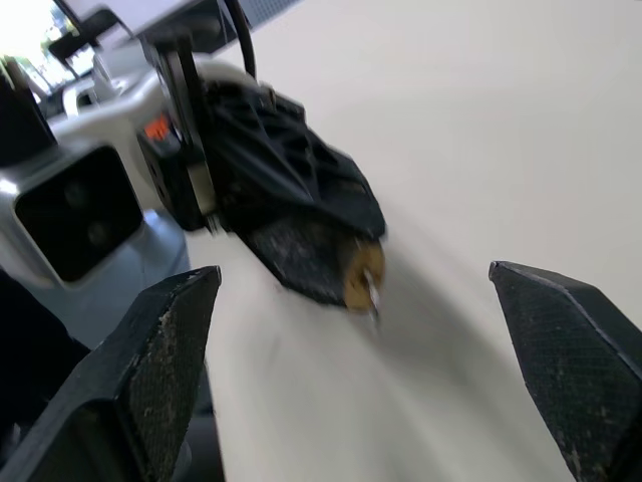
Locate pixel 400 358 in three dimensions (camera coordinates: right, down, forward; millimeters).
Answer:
(39, 55, 183)

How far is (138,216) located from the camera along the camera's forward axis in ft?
0.486

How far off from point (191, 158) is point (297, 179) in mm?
51

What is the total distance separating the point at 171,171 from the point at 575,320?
12.6cm

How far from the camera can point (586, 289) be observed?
0.072m

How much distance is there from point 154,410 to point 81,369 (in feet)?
0.044

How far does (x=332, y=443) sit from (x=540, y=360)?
4.62 inches

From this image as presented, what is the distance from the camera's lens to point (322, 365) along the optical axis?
7.80 inches

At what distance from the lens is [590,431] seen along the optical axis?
65 millimetres

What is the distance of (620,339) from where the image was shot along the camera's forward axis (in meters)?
0.061

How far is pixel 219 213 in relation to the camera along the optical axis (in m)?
0.150

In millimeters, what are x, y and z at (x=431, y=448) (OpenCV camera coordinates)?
(45, 81, 153)

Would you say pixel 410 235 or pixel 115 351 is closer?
pixel 115 351

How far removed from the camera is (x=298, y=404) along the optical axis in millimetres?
189

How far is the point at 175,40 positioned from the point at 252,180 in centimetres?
5.2

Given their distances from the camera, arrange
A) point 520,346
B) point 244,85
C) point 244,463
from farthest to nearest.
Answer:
point 244,463, point 244,85, point 520,346

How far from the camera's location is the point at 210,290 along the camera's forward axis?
96 millimetres

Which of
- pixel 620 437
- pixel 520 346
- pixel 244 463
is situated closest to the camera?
pixel 620 437

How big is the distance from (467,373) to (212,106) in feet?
0.476

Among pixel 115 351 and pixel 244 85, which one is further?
pixel 244 85

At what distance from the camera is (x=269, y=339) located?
22.3cm

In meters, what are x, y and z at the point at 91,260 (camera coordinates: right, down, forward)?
(-0.078, 0.007, 0.136)

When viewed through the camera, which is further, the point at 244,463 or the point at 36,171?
the point at 244,463
